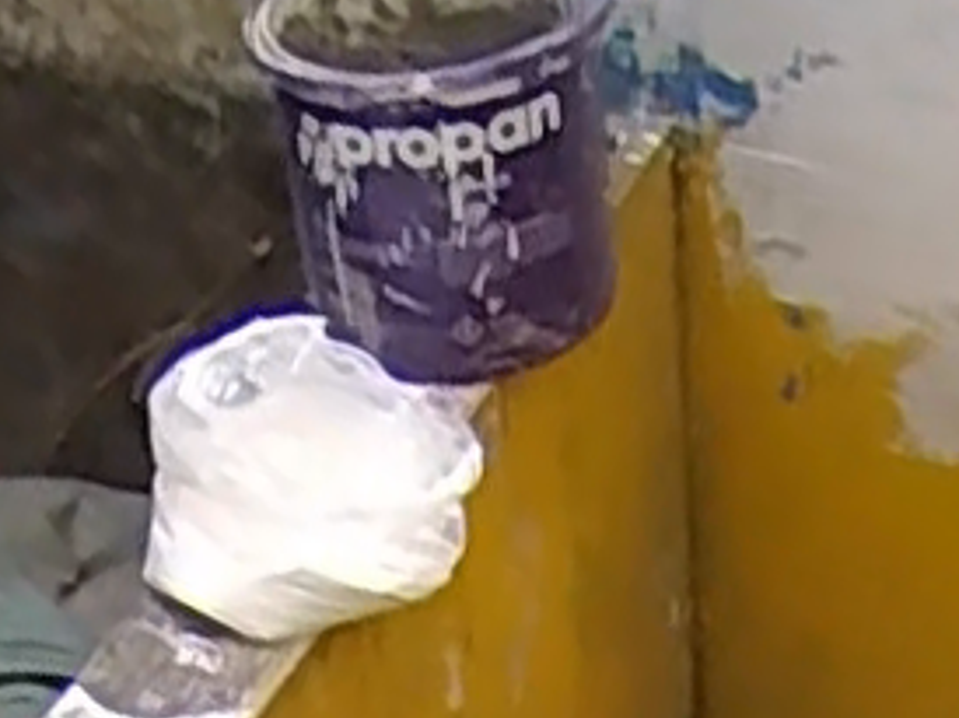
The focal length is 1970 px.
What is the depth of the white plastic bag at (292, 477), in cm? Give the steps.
Opposite edges: (153, 472), (482, 472)
Real size: about 15.6 cm
Apparent size = 482 - 153 = 329 px
Distance from the camera = focal length * real size / apparent size = 1970 * 15.6 / 329 = 93.4 cm
